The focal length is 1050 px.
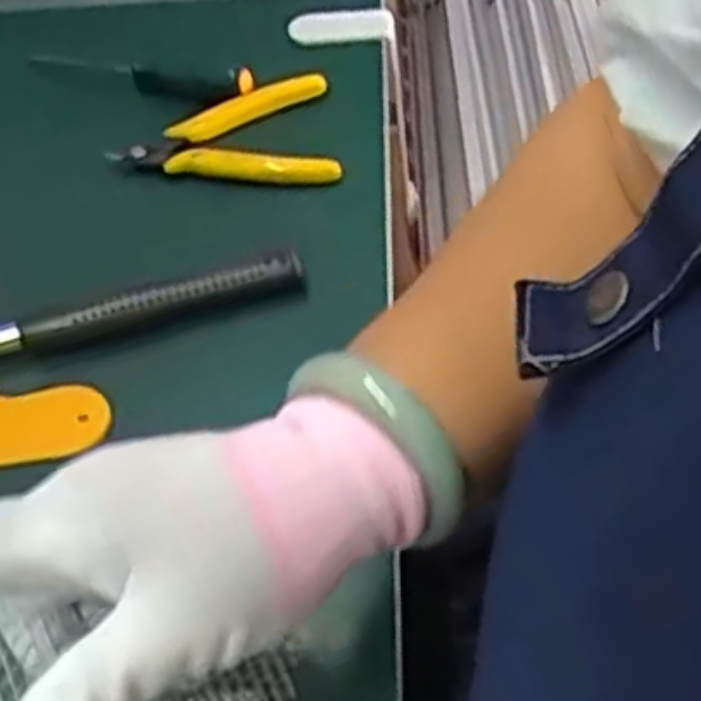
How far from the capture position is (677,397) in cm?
22.6

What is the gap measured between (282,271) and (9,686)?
9.35 inches

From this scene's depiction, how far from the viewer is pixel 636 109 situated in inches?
11.88

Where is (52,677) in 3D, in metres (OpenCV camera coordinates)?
(-0.081, 0.090, 0.289)

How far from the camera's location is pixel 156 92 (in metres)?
0.63

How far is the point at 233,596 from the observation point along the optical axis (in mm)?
292

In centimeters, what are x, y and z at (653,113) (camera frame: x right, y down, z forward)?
(8.6, -6.6, 29.6)

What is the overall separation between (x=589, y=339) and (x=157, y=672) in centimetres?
14.8

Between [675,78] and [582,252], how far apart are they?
0.08 metres

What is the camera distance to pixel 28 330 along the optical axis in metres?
0.50

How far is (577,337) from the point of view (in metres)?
0.25

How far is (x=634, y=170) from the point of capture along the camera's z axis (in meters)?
0.36

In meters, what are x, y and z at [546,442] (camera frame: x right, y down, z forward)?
(0.053, 0.025, 0.276)

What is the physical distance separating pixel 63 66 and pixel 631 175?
39.3cm

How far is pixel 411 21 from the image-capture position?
88.9 cm

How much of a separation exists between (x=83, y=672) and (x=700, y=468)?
0.574ft

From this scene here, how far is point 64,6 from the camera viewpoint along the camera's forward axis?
66.8 centimetres
